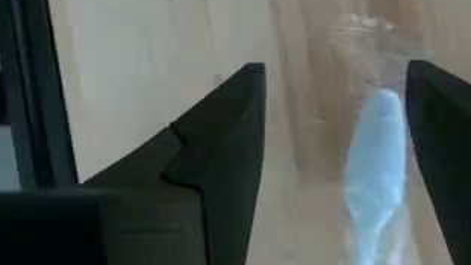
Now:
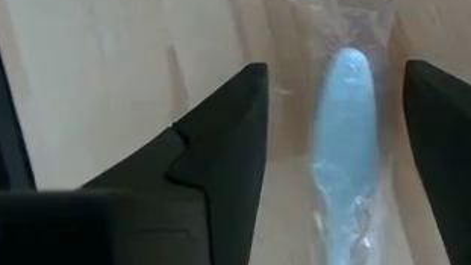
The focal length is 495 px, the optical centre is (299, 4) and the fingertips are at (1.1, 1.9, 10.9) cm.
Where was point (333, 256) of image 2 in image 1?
out of view
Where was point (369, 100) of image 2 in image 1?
[400, 135]
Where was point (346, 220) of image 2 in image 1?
[371, 240]
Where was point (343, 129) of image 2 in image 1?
[373, 158]
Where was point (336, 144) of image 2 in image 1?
[367, 171]
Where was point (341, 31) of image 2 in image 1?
[377, 73]
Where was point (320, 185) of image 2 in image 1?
[351, 208]
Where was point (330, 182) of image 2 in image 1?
[360, 205]
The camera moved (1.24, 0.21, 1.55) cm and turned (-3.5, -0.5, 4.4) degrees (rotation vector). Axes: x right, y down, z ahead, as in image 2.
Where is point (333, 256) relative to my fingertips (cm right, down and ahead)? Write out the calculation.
Same point in image 1: out of view, so can't triangulate
Depth by eye ≈ 11.0 cm
Right of the camera = (x - centre x) * depth / focal length = (333 - 299) * 11.0 / 495 = 0.8 cm
Down from the camera = (y - centre y) * depth / focal length = (256 - 4) * 11.0 / 495 = 5.6 cm
From the fingertips = (right, down, depth) - fingertips = (0.8, 5.6, 11.0) - (1.1, 1.9, 10.9) = (-0.3, 3.7, 0.1) cm
Between the fingers? no
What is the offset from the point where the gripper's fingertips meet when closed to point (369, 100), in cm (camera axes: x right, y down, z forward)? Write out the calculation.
Same point in image 1: (400, 135)
Lens distortion: small
With the camera's turn undone = (400, 135) rotated by (3.5, 0.5, -4.4) degrees = (412, 95)
Disparity in x = 412 - 369 = 43 px
Pixels from centre = 412 - 299 = 113 px
Depth = (focal length * move right - pixels from centre * move ahead) / disparity = (495 * 1.24 - 113 * 1.55) / 43 = (613.8 - 175.15) / 43 = 438.65 / 43 = 10.2 cm
Right of the camera = (x - centre x) * depth / focal length = (369 - 299) * 10.2 / 495 = 1.4 cm
Down from the camera = (y - centre y) * depth / focal length = (100 - 4) * 10.2 / 495 = 2.0 cm
From the fingertips = (right, down, depth) - fingertips = (1.4, 2.0, 10.2) - (1.1, 1.9, 10.9) = (0.3, 0.1, -0.7) cm
Between the fingers? yes
